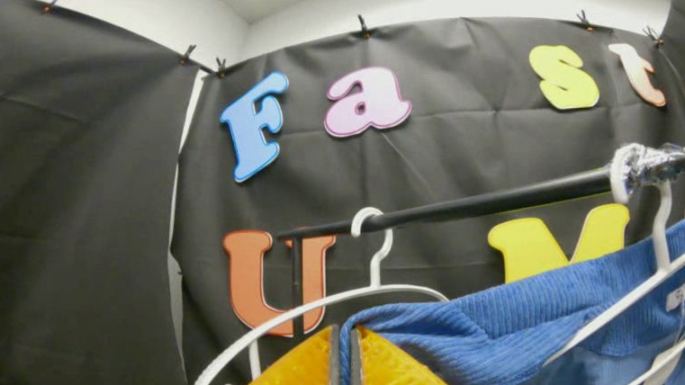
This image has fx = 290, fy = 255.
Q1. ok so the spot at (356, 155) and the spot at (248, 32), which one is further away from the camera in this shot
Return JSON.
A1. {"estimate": "spot at (248, 32)"}

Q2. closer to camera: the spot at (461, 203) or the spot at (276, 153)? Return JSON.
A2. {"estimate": "spot at (461, 203)"}

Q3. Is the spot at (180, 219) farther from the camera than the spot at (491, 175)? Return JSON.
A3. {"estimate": true}

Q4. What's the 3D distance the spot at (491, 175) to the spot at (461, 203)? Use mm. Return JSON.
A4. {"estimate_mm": 398}

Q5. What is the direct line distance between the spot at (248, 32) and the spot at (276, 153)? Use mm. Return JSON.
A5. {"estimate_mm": 1519}

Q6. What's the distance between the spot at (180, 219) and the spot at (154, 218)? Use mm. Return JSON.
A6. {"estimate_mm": 88}

